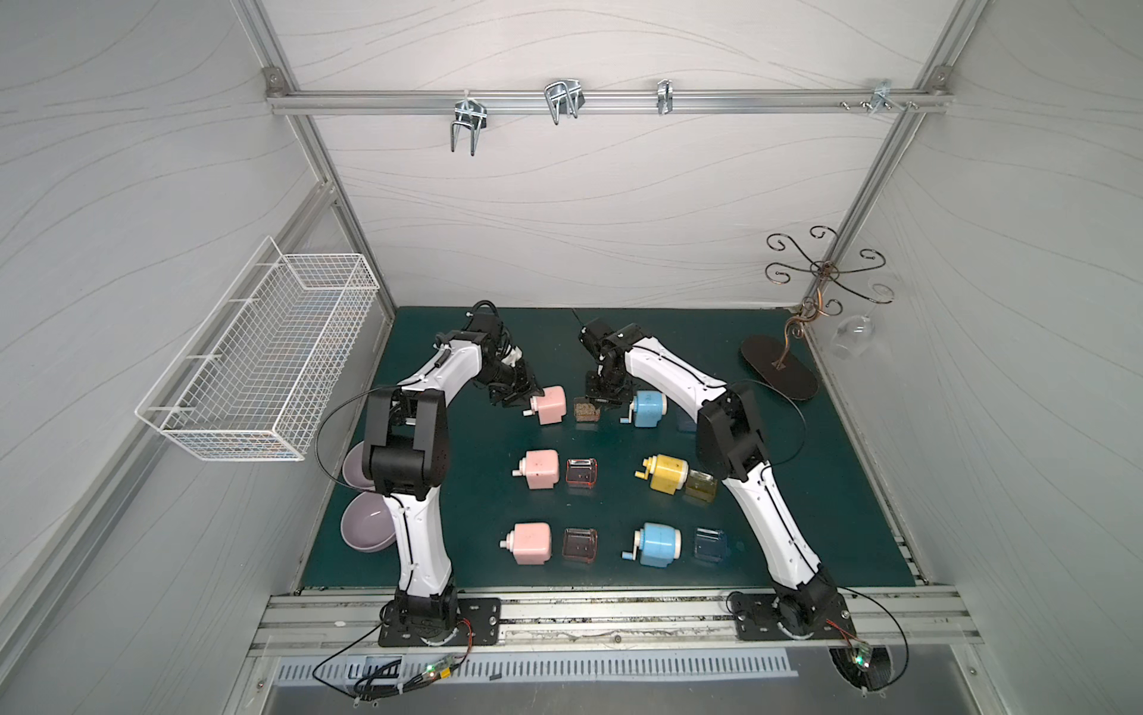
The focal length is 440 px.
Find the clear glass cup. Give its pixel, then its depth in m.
(851, 335), 0.895 m
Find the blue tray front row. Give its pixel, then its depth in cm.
(709, 544), 83.8 cm
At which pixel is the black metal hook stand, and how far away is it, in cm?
(788, 373), 107.7 cm
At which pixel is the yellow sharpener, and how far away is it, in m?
(668, 475), 0.852 m
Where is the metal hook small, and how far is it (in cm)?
(665, 102), 79.6 cm
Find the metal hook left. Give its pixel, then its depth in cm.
(470, 114), 79.8 cm
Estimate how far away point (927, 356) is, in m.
0.834
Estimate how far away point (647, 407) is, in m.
0.945
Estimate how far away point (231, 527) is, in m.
0.691
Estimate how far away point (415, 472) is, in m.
0.540
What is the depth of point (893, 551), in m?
0.835
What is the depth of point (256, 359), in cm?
71.1
